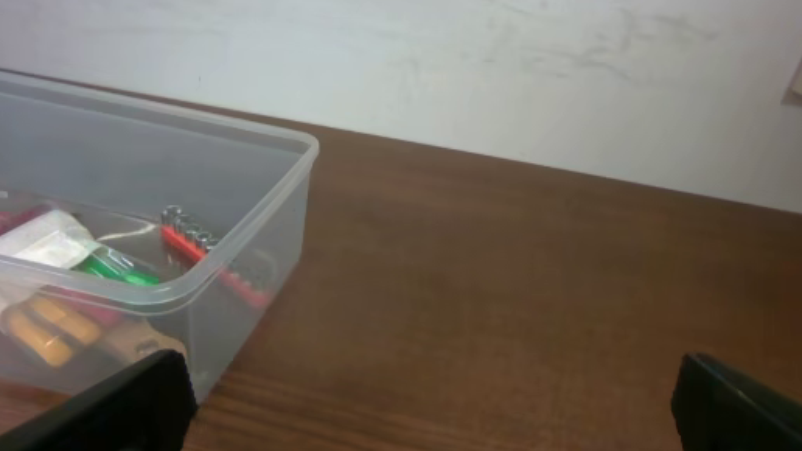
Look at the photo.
| fingertips to the container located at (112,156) along approach axis | 11.7 inches |
| the container left or right of hand | Left |
